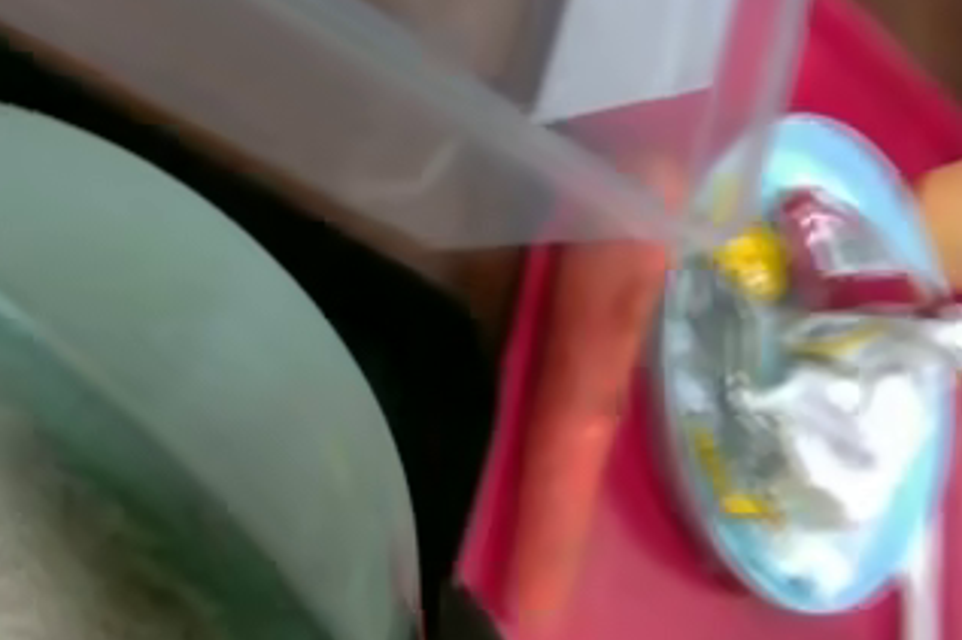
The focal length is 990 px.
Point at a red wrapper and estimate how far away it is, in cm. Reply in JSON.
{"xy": [851, 277], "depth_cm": 34.1}
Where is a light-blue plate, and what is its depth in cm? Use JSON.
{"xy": [823, 159], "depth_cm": 38.3}
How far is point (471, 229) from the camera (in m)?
0.278
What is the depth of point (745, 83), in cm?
22.9
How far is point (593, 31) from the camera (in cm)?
27.9
